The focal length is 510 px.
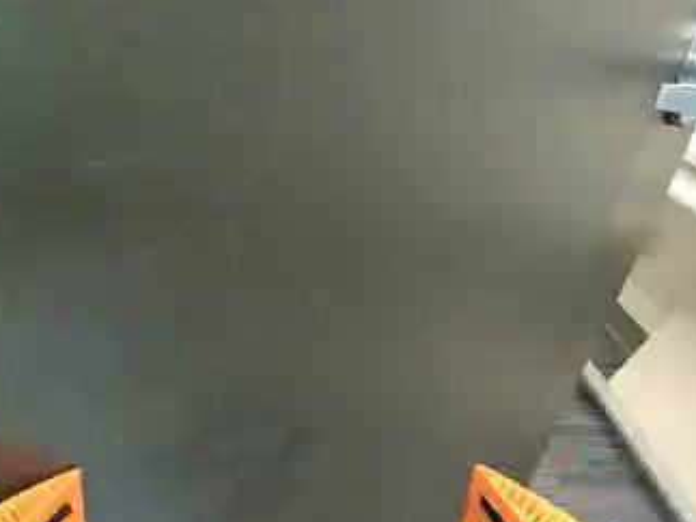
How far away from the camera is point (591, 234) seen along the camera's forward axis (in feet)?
1.428

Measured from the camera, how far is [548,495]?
127.2cm

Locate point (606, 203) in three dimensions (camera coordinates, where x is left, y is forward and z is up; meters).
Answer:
(-0.187, 0.430, 0.038)

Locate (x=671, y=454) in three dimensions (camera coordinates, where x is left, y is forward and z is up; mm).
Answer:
(-781, 1316, -474)

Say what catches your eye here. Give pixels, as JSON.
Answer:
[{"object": "door panel", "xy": [179, 169]}]

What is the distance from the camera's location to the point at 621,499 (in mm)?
1282

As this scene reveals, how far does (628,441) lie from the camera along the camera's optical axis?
1.375m

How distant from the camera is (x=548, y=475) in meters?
1.327

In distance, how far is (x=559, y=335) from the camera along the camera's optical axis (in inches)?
19.63

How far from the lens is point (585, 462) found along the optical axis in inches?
54.50

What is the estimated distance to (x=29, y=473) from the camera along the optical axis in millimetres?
144
